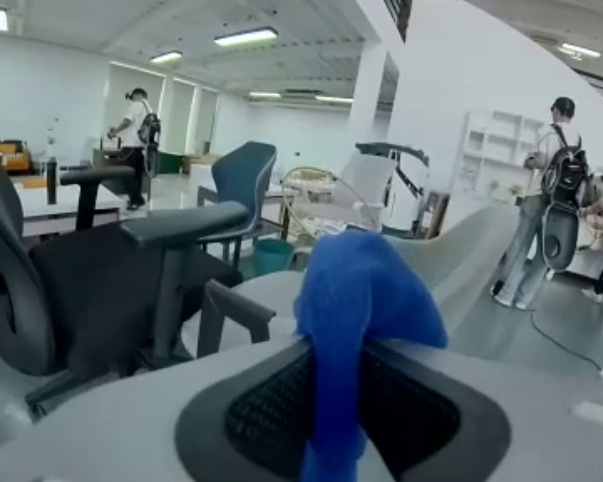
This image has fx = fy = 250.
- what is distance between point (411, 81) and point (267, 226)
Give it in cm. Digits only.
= 305
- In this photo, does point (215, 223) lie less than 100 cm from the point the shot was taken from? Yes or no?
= Yes.
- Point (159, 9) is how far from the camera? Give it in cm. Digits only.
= 254
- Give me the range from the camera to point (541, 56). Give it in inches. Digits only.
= 80
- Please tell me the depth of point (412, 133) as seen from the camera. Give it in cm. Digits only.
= 321
